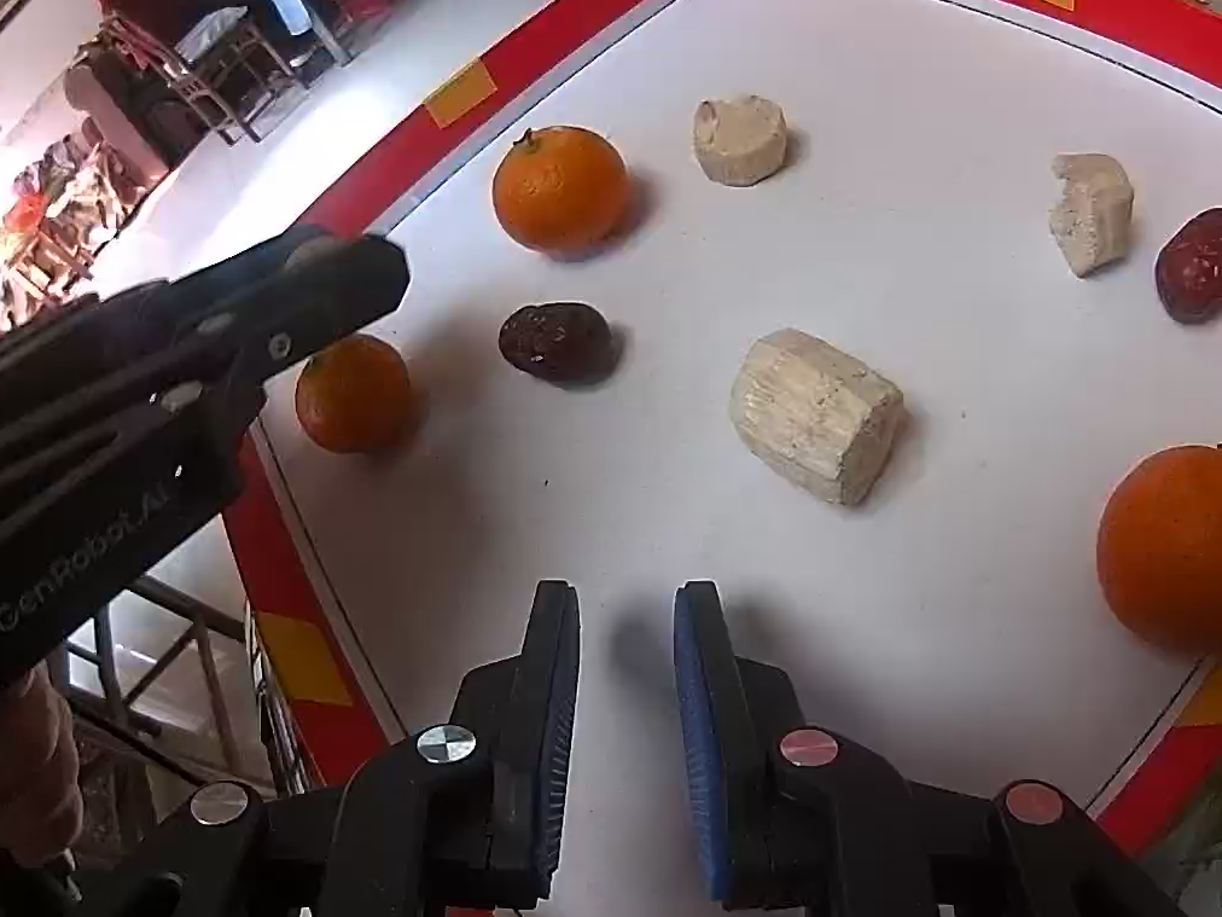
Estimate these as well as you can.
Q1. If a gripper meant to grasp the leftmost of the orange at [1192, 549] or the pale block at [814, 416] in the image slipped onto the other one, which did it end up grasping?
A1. the orange

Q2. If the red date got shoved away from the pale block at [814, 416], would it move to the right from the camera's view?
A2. yes

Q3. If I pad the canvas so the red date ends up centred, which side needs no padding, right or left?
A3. left

